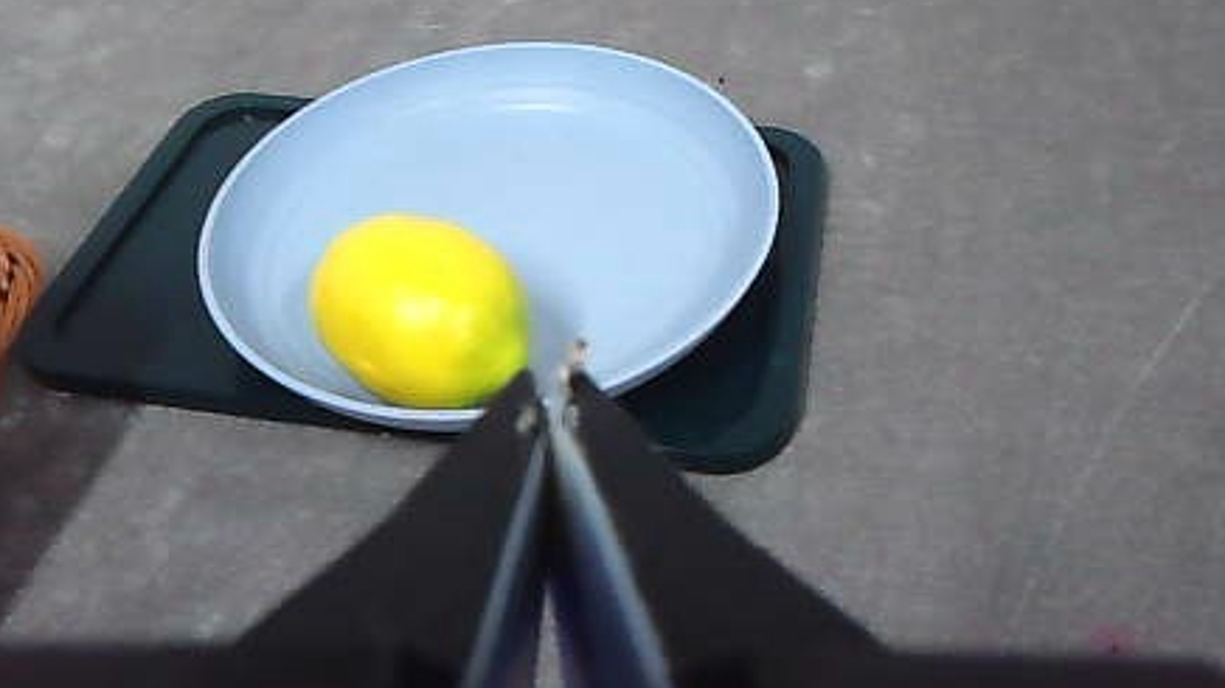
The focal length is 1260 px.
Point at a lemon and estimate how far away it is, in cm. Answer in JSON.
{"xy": [420, 304], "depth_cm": 36.6}
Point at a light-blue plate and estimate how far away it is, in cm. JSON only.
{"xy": [605, 169], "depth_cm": 47.9}
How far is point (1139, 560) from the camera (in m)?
0.342
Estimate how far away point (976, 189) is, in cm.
46.9
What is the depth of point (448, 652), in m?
0.077
